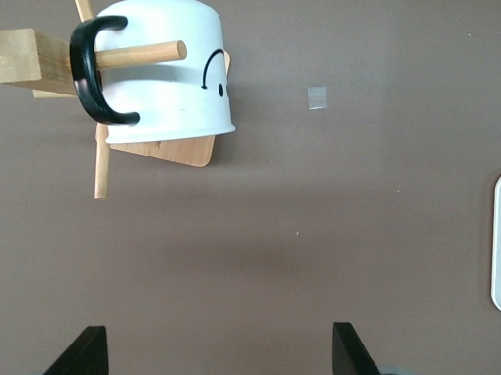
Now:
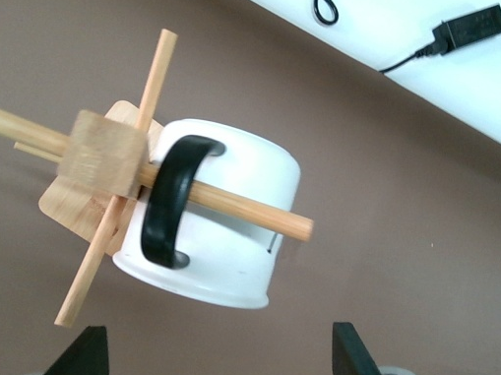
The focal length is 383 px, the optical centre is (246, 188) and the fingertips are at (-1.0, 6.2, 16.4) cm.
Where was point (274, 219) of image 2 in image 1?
[152, 52]
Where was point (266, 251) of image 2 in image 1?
[200, 88]
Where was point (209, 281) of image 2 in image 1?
[162, 125]
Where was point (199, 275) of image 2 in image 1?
[152, 123]
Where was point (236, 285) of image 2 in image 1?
[186, 121]
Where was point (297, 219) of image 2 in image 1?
[170, 44]
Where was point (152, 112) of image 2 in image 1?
[89, 12]
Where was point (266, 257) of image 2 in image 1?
[202, 92]
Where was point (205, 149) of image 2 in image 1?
[97, 24]
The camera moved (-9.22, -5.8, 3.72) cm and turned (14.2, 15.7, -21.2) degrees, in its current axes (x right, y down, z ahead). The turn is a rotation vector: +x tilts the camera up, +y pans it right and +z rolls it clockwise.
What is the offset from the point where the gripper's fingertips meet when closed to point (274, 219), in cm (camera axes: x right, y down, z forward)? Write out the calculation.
In image 1: (152, 52)
Lens distortion: small
With the camera's turn undone = (152, 52) rotated by (-14.2, -15.7, 21.2) degrees = (85, 99)
Disparity in x = 85 - 274 = -189 px
Pixels from centre = 85 - 246 = -161 px
Depth = (focal length * move right - pixels from centre * move ahead) / disparity = (383 * (-9.22) - (-161) * 3.72) / (-189) = (-3531.26 - (-598.92)) / (-189) = -2932.34 / (-189) = 15.5 cm
Right of the camera = (x - centre x) * depth / focal length = (274 - 246) * 15.5 / 383 = 1.1 cm
Down from the camera = (y - centre y) * depth / focal length = (219 - 188) * 15.5 / 383 = 1.3 cm
Offset = (right, down, depth) - fingertips = (1.1, 1.3, 15.5) - (-1.0, 6.2, 16.4) = (2.1, -4.9, -0.9) cm
Between the fingers? no
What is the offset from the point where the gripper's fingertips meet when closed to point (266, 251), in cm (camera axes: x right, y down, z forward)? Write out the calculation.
In image 1: (200, 88)
Lens distortion: small
With the camera's turn undone = (200, 88) rotated by (-14.2, -15.7, 21.2) degrees = (117, 151)
Disparity in x = 117 - 266 = -149 px
Pixels from centre = 117 - 246 = -129 px
Depth = (focal length * move right - pixels from centre * move ahead) / disparity = (383 * (-9.22) - (-129) * 3.72) / (-149) = (-3531.26 - (-479.88)) / (-149) = -3051.38 / (-149) = 20.5 cm
Right of the camera = (x - centre x) * depth / focal length = (266 - 246) * 20.5 / 383 = 1.1 cm
Down from the camera = (y - centre y) * depth / focal length = (251 - 188) * 20.5 / 383 = 3.4 cm
Offset = (right, down, depth) - fingertips = (1.1, 3.4, 20.5) - (-1.0, 6.2, 16.4) = (2.1, -2.8, 4.1) cm
Between the fingers? no
